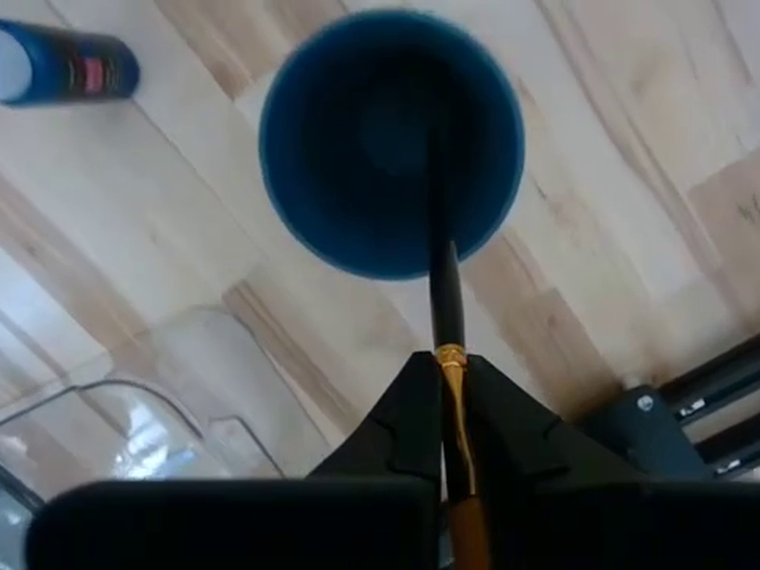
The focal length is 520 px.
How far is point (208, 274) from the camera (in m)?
0.318
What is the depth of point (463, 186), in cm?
20.6
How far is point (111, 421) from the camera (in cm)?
36.3
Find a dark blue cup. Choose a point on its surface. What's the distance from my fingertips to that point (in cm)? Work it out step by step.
Where the fingertips would meet: pixel (448, 374), depth: about 10.9 cm
Dark blue cup: pixel (390, 76), depth: about 24.8 cm
Ahead = object depth - fingertip depth = 24.8 - 10.9 = 13.9 cm
Right of the fingertips: about -1.5 cm
Down from the fingertips: about -12.0 cm
Distance = sqrt(ahead^2 + right^2 + down^2) = sqrt(13.9^2 + (-1.5)^2 + (-12.0)^2) = 18.4 cm
